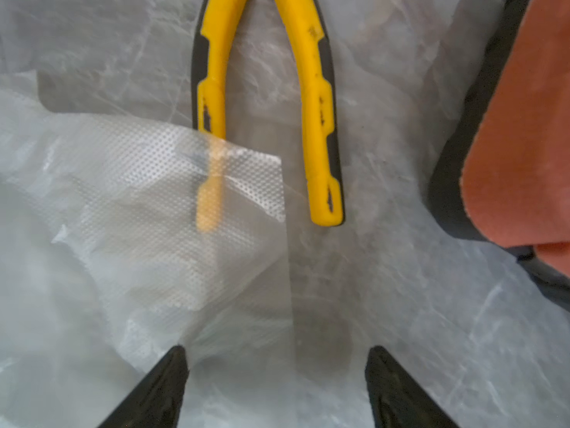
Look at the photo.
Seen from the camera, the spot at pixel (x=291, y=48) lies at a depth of 11.7 cm.
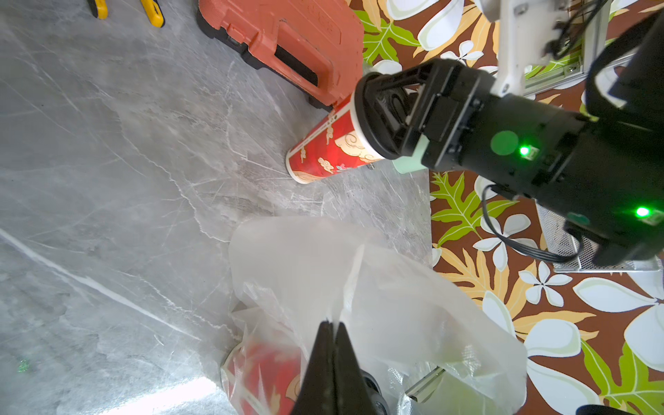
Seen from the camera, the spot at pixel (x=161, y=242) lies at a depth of 24.3 cm.
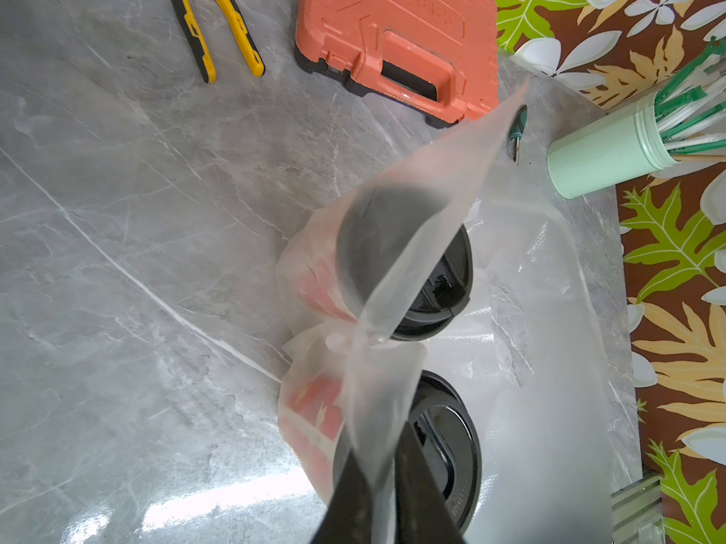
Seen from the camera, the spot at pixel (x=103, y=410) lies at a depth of 24.9 cm.
